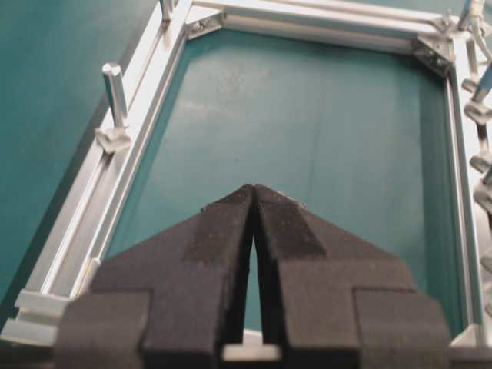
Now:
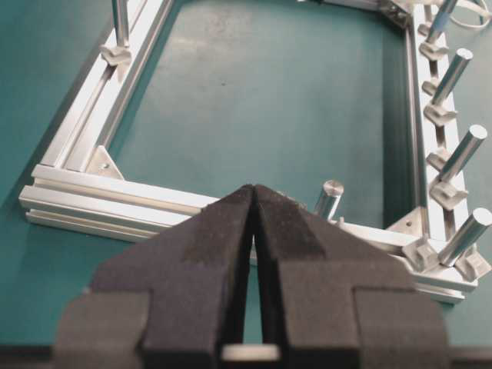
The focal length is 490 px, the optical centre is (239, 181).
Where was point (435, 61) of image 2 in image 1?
[484, 125]
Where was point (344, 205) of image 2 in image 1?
hidden
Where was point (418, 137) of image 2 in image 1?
[467, 225]
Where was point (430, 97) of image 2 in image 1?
[481, 173]
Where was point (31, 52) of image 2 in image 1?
[23, 129]
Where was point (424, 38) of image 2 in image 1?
[470, 95]
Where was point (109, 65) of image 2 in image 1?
[105, 153]
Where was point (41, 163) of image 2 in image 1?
[27, 287]
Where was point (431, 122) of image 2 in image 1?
[483, 207]
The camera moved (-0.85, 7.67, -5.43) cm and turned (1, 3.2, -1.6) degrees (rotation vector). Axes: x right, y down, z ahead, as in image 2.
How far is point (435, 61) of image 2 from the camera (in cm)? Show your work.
In image 1: (484, 125)
Lens distortion: small
With the camera's turn undone = (484, 125) rotated by (-1, -3.2, 1.6) degrees = (452, 141)
Disparity in y = 141 - 61 = 80 px
Pixels from centre = 141 - 181 = -40 px
Depth = (focal length * move down - pixels from centre * move ahead) / disparity = (490 * 7.67 - (-40) * (-5.43)) / 80 = (3758.3 - 217.2) / 80 = 3541.1 / 80 = 44.3 cm
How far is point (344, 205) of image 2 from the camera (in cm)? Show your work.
In image 1: hidden, so can't triangulate
Estimated depth: about 37.3 cm
